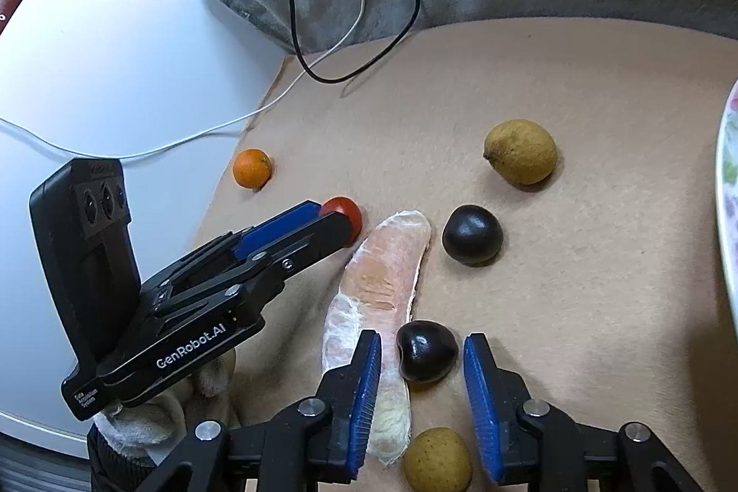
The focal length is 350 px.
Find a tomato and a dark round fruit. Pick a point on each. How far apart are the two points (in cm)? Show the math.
Tomato: pixel (351, 213), depth: about 18.1 cm
Dark round fruit: pixel (472, 233), depth: about 13.0 cm
Gap in the image plane: about 5.8 cm
Depth gap = 18.1 - 13.0 = 5.1 cm
Distance = sqrt(gap in the image plane^2 + depth gap^2) = sqrt(5.8^2 + 5.1^2) = 7.7 cm
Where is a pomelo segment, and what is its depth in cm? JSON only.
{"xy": [376, 294], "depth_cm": 14.7}
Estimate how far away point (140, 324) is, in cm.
11.3
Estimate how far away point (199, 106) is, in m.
0.308
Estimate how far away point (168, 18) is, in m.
0.234
